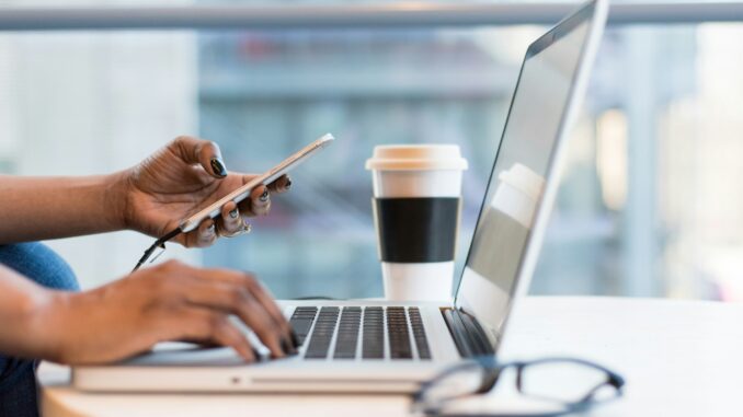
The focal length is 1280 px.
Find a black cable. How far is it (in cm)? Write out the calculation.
Position in the image: (156, 246)
Edges: (132, 269), (180, 228)
Apparent size = sqrt((180 - 132)^2 + (269 - 228)^2) = 63 px
True size: about 5.4 cm
Depth = focal length * true size / apparent size = 1280 * 5.4 / 63 = 109.7 cm
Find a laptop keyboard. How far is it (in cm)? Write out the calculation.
Position in the image: (361, 331)
Edges: (294, 328), (425, 336)
Apparent size = sqrt((425 - 294)^2 + (336 - 328)^2) = 131 px
True size: about 9.4 cm
Depth = focal length * true size / apparent size = 1280 * 9.4 / 131 = 91.8 cm
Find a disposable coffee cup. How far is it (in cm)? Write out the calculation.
Position in the image: (416, 218)
Edges: (416, 145), (418, 300)
Apparent size = sqrt((418 - 416)^2 + (300 - 145)^2) = 155 px
True size: about 14.2 cm
Depth = focal length * true size / apparent size = 1280 * 14.2 / 155 = 117.3 cm
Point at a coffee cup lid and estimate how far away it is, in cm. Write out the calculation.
Position in the image: (416, 158)
Edges: (366, 160), (465, 159)
Apparent size = sqrt((465 - 366)^2 + (160 - 159)^2) = 99 px
True size: about 8.9 cm
Depth = focal length * true size / apparent size = 1280 * 8.9 / 99 = 115.1 cm
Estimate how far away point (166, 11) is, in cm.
135.1
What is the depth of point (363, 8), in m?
1.341
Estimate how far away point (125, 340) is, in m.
0.798
